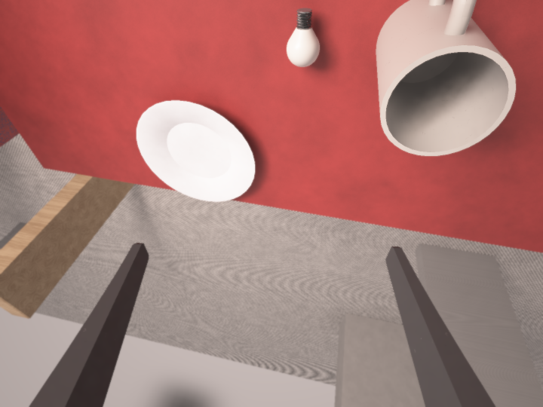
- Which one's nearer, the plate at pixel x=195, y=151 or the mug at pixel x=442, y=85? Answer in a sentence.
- Of the plate at pixel x=195, y=151 and the mug at pixel x=442, y=85, the lower depth value goes to the mug.
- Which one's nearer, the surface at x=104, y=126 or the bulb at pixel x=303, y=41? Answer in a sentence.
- Of the surface at x=104, y=126 and the bulb at pixel x=303, y=41, the lower depth value goes to the bulb at pixel x=303, y=41.
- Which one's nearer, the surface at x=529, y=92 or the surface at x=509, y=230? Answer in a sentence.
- Of the surface at x=529, y=92 and the surface at x=509, y=230, the lower depth value goes to the surface at x=529, y=92.
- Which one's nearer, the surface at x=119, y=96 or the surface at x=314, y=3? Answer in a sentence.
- Of the surface at x=119, y=96 and the surface at x=314, y=3, the lower depth value goes to the surface at x=314, y=3.
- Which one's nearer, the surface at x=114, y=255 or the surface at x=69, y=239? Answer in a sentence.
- Of the surface at x=114, y=255 and the surface at x=69, y=239, the lower depth value goes to the surface at x=69, y=239.
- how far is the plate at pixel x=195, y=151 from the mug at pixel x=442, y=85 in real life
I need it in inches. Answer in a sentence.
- The mug at pixel x=442, y=85 and the plate at pixel x=195, y=151 are 10.3 inches apart.
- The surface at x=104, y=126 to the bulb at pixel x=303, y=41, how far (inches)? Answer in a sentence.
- The vector from the surface at x=104, y=126 to the bulb at pixel x=303, y=41 has a length of 10.7 inches.
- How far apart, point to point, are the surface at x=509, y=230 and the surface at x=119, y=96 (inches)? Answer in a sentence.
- The direct distance between the surface at x=509, y=230 and the surface at x=119, y=96 works out to 18.7 inches.
